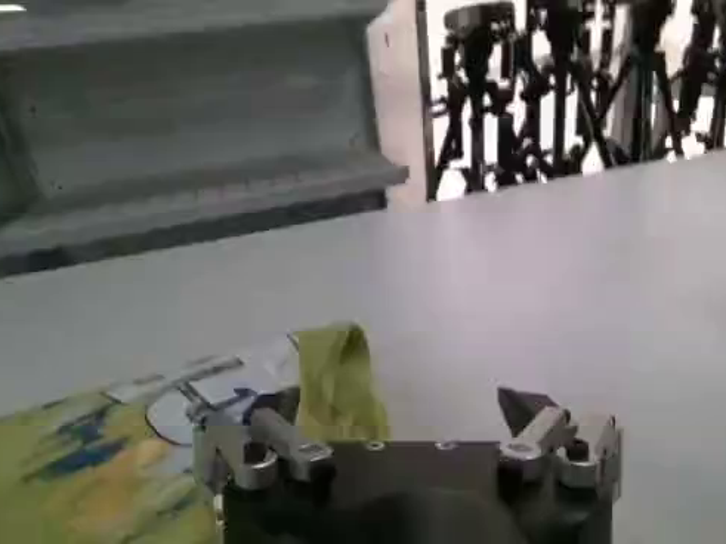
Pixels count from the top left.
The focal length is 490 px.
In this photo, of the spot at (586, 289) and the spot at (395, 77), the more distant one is the spot at (395, 77).
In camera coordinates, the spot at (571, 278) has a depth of 40.2 cm.
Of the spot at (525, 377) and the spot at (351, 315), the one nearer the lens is the spot at (525, 377).
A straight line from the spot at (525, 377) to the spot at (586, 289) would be 13.0 cm long.
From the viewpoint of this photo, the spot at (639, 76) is 136.3 cm away.
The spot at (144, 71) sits 123.3 cm from the camera.
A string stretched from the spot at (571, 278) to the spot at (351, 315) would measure 18.5 cm.
